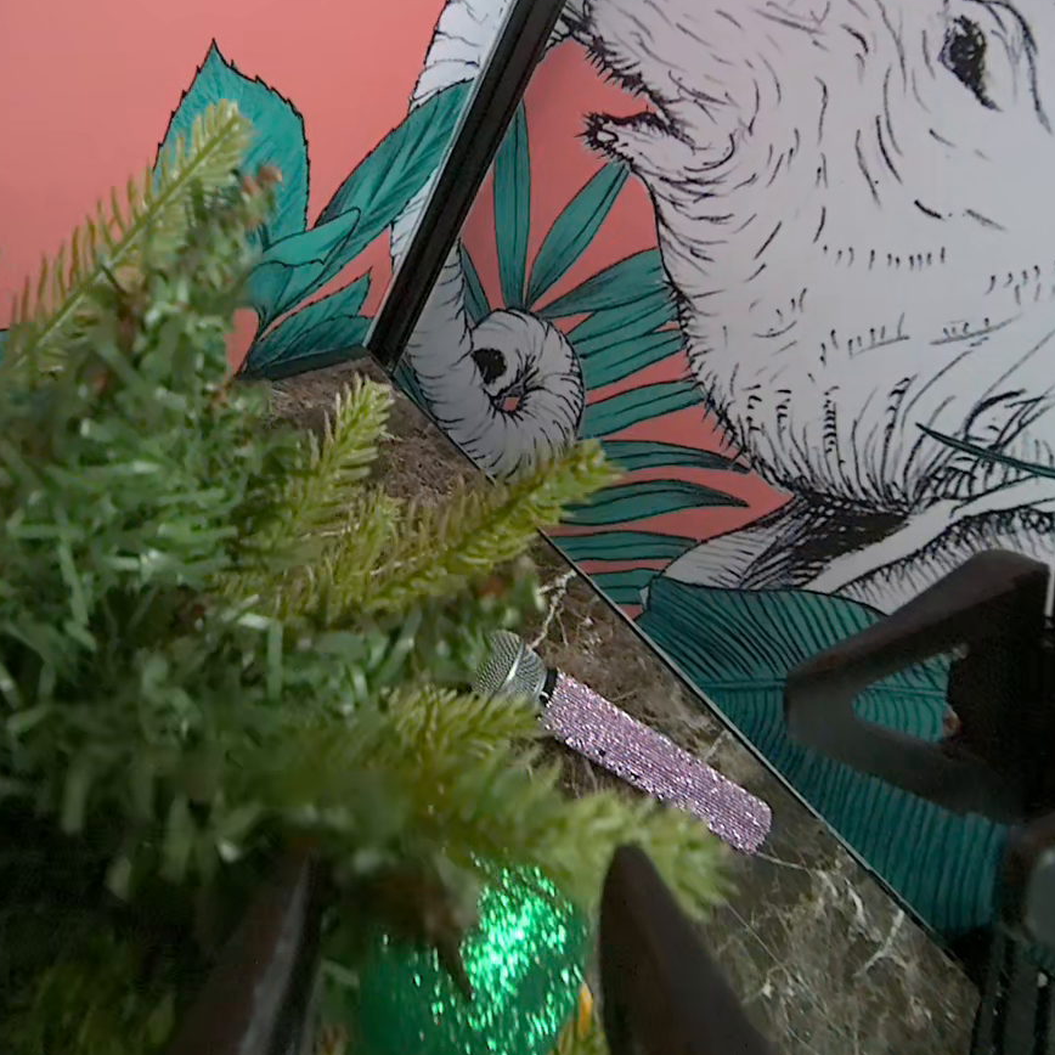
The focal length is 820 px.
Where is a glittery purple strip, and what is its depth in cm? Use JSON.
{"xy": [586, 718], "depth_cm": 58.0}
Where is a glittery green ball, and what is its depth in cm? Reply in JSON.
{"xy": [440, 1048], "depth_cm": 14.5}
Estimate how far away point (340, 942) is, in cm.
9.2
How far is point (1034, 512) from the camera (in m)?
0.573
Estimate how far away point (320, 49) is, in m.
0.599
